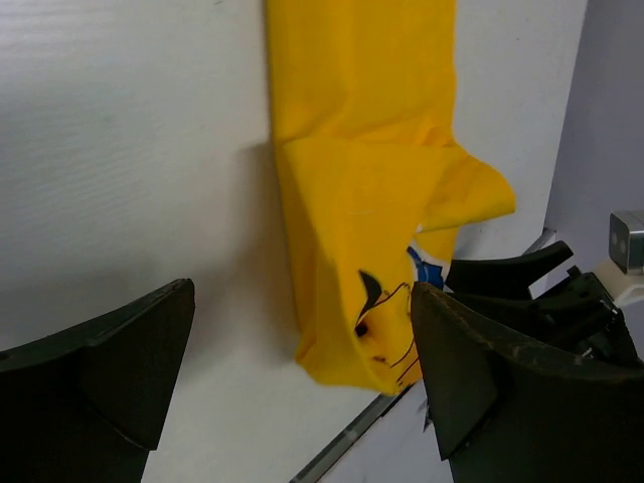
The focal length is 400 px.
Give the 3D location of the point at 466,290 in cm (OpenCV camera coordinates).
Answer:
(14.7, 4.4, 38.1)

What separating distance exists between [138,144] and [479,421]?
15.7 cm

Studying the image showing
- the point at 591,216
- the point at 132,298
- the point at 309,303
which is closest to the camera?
the point at 132,298

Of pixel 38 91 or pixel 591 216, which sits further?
pixel 591 216

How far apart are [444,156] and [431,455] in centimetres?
47.9

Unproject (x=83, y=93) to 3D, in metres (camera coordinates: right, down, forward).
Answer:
(-0.086, -0.057, 0.145)

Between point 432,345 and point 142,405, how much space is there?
0.085 metres

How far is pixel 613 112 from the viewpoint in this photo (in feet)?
1.768

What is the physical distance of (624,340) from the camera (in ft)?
0.996

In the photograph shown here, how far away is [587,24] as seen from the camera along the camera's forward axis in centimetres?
51.4

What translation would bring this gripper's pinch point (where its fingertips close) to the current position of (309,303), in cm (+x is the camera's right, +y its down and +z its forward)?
(0.2, 1.9, 9.1)

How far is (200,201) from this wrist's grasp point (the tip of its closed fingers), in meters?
0.076

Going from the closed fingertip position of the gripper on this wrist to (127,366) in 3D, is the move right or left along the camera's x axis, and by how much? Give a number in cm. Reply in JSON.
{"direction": "left", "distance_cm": 4.2}

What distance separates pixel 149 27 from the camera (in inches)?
6.05

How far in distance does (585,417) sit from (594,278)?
31.8 centimetres

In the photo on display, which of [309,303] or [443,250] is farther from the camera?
[443,250]

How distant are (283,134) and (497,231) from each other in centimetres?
37.5

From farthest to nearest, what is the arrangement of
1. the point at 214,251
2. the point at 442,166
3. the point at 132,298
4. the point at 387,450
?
the point at 387,450 > the point at 442,166 > the point at 214,251 > the point at 132,298

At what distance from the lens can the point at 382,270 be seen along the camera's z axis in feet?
0.821

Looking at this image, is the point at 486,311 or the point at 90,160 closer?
the point at 90,160

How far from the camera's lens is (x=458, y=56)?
31.2 centimetres

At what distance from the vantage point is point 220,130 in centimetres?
18.9

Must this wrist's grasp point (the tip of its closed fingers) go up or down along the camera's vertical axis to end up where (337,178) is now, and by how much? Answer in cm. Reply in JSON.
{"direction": "up", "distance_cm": 5.2}

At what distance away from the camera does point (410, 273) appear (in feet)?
0.935

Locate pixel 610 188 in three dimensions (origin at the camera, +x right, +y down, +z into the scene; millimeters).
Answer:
(443, -85, 585)

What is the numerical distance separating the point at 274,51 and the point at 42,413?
0.568 ft

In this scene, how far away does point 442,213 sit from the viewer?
299mm
